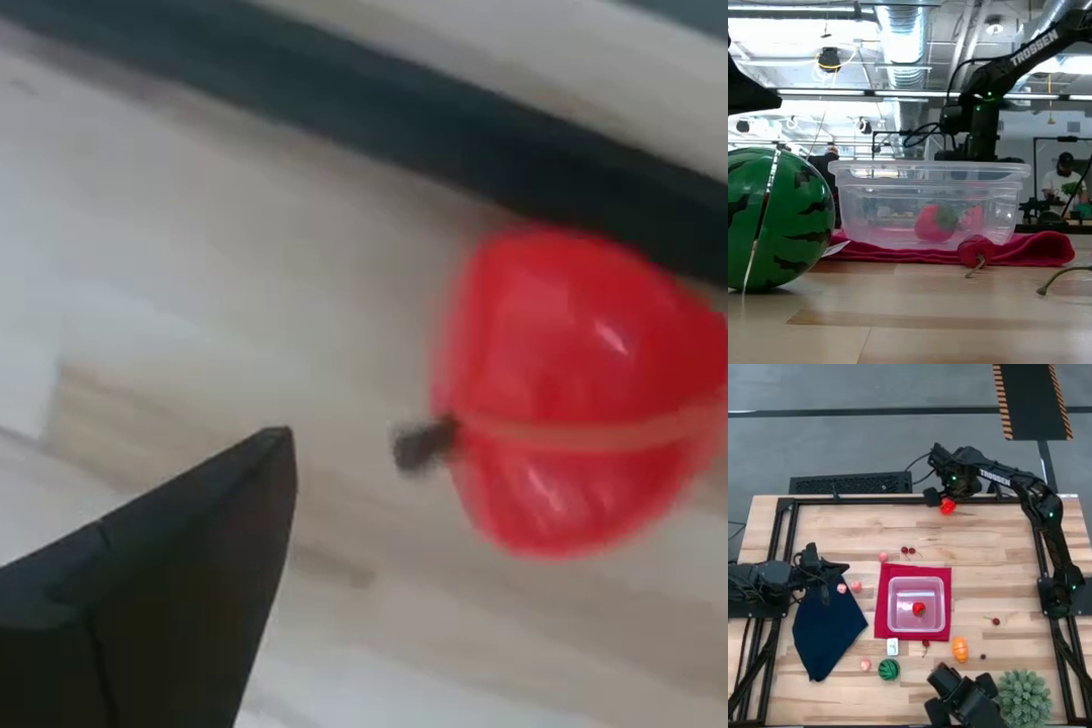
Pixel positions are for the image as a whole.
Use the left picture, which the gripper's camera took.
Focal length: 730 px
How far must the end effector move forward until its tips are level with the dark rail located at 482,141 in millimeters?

54 mm

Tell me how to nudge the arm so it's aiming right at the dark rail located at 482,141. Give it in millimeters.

Left 6 mm and up 39 mm

